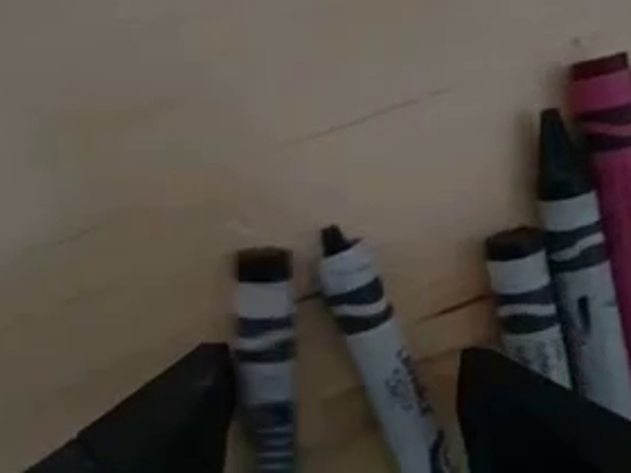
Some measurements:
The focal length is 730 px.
Query: The point at x=3, y=176 is how far from the camera in cm? Round it. Number only.
Result: 10
Query: Along the viewing direction, how far away is the point at x=10, y=120 in cm? Round it. Number only.
Result: 10
Query: What's the depth of the point at x=560, y=199 in this frame in cm? Round it. Number only.
Result: 11
Query: Work out how far the point at x=494, y=269 is from the camera's viewpoint. Measure in cm. Round it. Number only.
Result: 11
Query: How far does the point at x=158, y=244 lie from the point of view of this shot in cm? Round it. Number only.
Result: 11
Query: Depth reading at the point at x=458, y=273 in cm? Round it. Number only.
Result: 11
